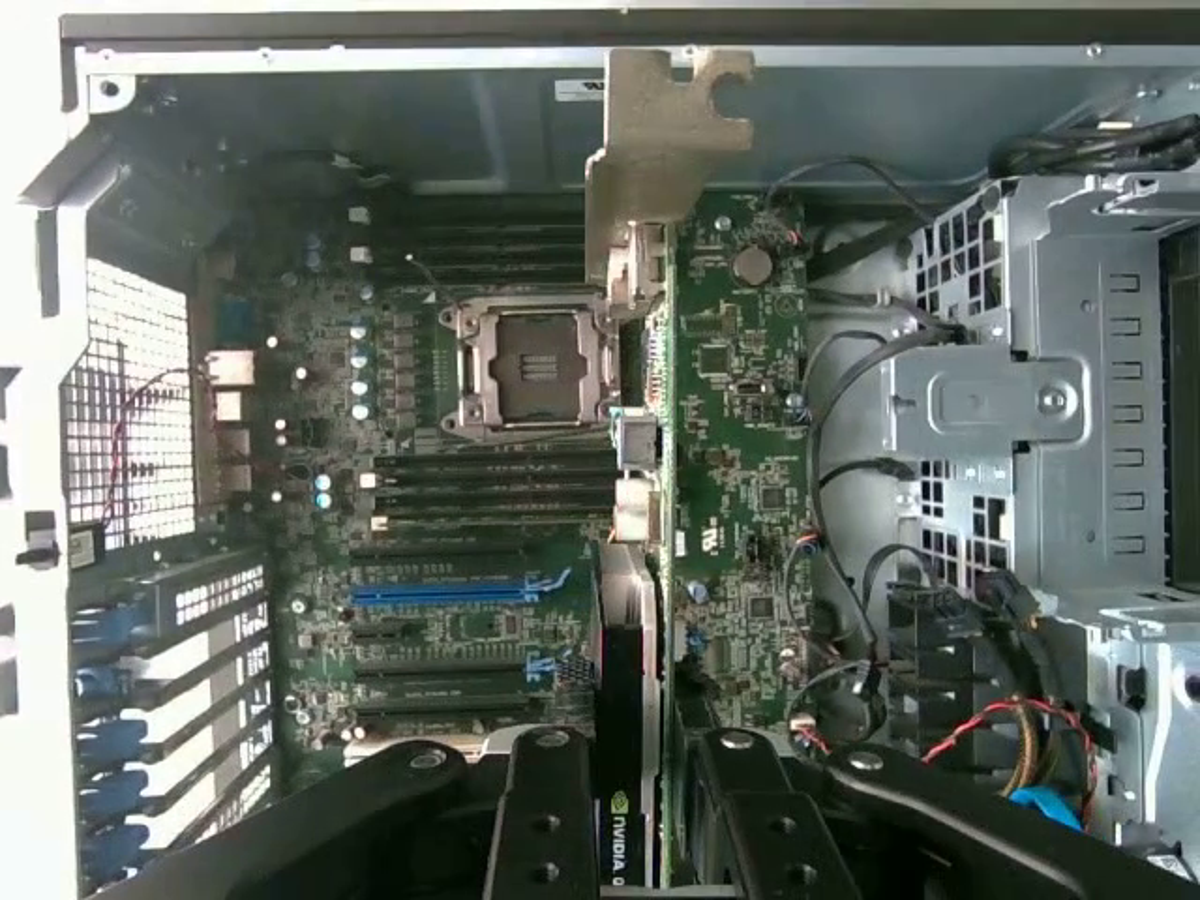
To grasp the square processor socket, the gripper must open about 8 centimeters.
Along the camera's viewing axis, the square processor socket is 39 centimeters out.
